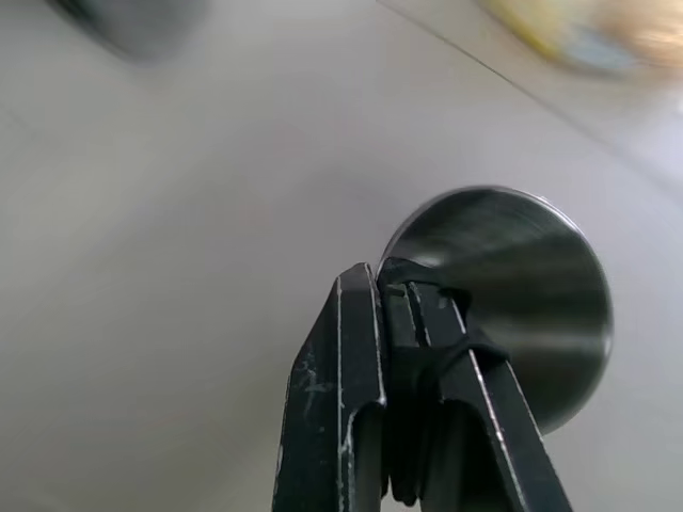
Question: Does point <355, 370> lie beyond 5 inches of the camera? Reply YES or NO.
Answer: NO.

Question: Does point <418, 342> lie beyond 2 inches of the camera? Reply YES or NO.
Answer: YES.

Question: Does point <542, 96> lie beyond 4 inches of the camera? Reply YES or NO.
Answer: YES.

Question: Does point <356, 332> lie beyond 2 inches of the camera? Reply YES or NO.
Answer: YES.

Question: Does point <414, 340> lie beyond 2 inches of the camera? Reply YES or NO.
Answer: YES.

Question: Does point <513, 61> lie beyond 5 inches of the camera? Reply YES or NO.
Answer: YES.

